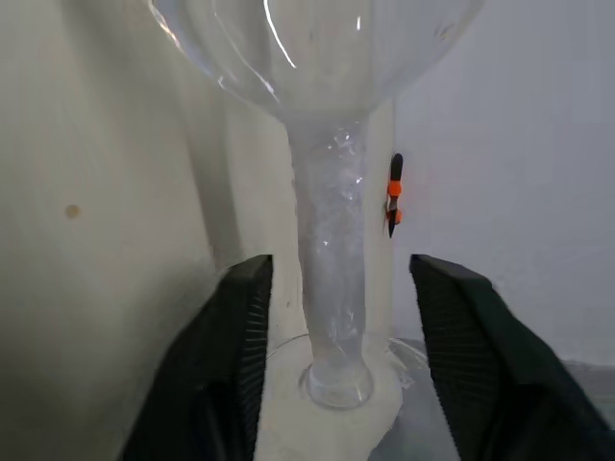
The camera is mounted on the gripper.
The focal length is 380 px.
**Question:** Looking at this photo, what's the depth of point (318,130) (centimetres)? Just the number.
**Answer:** 9.4

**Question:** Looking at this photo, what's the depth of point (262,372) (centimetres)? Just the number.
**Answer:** 7.6

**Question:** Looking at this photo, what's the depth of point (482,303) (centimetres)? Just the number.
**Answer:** 7.2

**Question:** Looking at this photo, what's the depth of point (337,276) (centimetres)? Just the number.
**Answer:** 10.3

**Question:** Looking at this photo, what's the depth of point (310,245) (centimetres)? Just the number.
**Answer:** 10.1

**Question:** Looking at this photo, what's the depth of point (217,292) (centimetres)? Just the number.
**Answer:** 7.8

